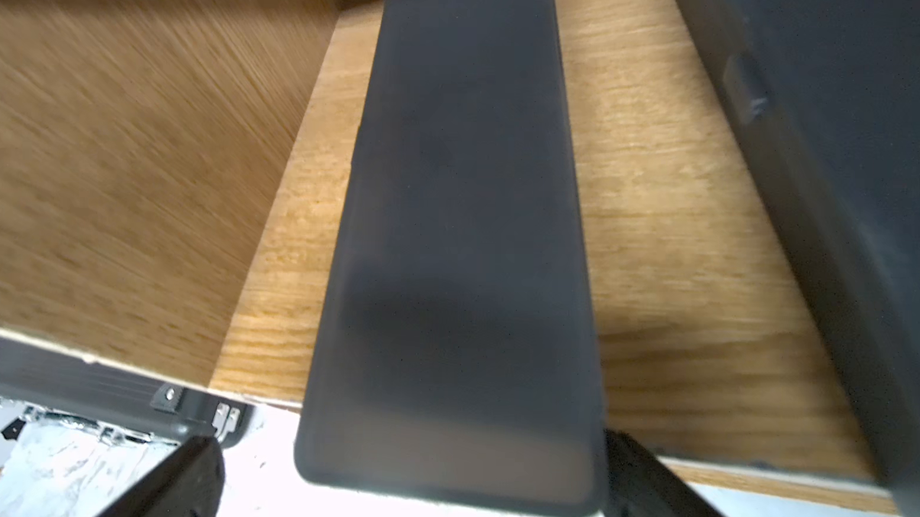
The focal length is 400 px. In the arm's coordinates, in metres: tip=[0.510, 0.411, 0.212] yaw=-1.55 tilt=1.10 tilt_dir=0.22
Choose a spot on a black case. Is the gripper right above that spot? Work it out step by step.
Black case: at (459, 220)
Going straight down, the gripper lands at: (431, 462)
Offset right in the image ≈ 0.016 m
Offset up in the image ≈ 0.058 m
Image right, in the arm's axes = (cos(yaw), sin(yaw)) = (cos(-1.55), sin(-1.55)) = (0.021, -1.000)
Image up, in the arm's axes = (-sin(yaw), cos(yaw)) = (1.000, 0.021)
Move = offset right · image right + offset up · image up = 0.016 · (0.021, -1.000) + 0.058 · (1.000, 0.021) = (0.058, -0.015) m
Goal = tip + move = (0.510, 0.411) + (0.058, -0.015) = (0.568, 0.396) m
Distance to move = √(0.058² + (-0.015)²) = 0.060 m
Lined up (within 0.02 m)? 0.060 ≥ 0.02, so no
